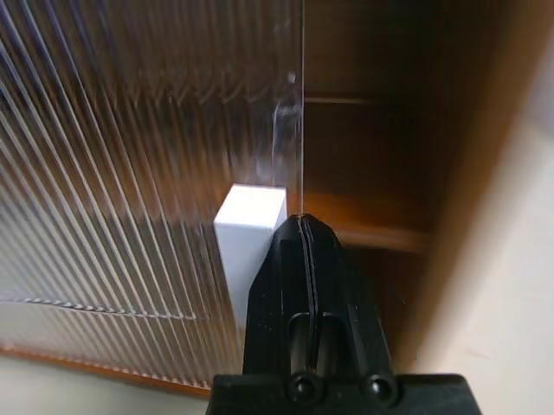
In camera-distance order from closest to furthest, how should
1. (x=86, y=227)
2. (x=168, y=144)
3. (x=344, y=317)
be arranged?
(x=344, y=317) → (x=168, y=144) → (x=86, y=227)

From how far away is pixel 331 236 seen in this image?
9.1cm

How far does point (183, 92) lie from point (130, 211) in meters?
0.069

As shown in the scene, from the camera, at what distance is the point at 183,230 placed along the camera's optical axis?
0.149 m

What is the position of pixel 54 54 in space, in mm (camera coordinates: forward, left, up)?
(118, 76, 53)

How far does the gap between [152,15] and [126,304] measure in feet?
0.536

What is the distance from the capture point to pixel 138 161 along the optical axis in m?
0.134

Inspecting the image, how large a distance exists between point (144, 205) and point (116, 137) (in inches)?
1.24

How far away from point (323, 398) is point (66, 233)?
164mm

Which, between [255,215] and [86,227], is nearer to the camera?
[255,215]

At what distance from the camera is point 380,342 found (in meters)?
0.066

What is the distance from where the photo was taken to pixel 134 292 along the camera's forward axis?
194mm

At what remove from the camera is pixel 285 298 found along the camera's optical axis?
0.071m

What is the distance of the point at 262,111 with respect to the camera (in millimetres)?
103

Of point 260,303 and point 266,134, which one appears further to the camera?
point 266,134

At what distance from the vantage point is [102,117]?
0.128 meters

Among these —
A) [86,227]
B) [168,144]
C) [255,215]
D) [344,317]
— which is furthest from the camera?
[86,227]

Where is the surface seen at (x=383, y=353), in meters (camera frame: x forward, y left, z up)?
(0.066, -0.021, -0.028)

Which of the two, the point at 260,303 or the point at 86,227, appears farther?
the point at 86,227

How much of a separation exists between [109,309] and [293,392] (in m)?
0.190

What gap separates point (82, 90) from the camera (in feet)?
0.405

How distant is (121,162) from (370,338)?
0.117 metres

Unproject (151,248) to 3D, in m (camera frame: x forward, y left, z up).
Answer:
(0.166, 0.059, -0.021)
